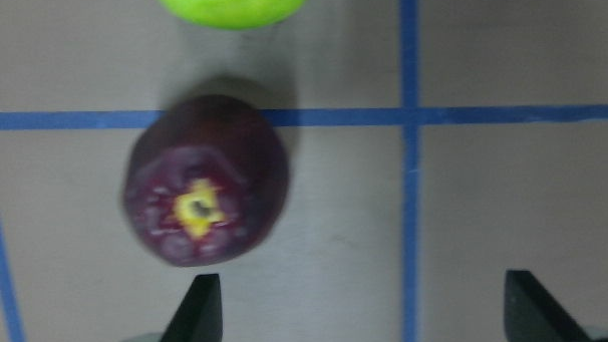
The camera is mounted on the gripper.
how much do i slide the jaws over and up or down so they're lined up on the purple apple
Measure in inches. left: 2.3, up: 0.9
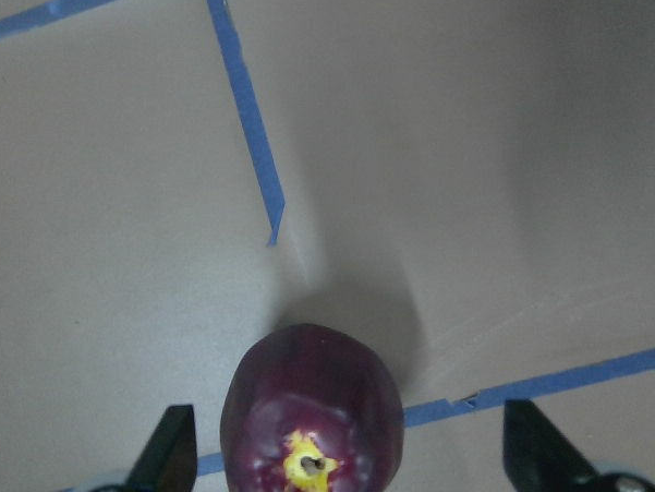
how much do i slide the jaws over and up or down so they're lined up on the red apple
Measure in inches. left: 0.4, down: 0.5
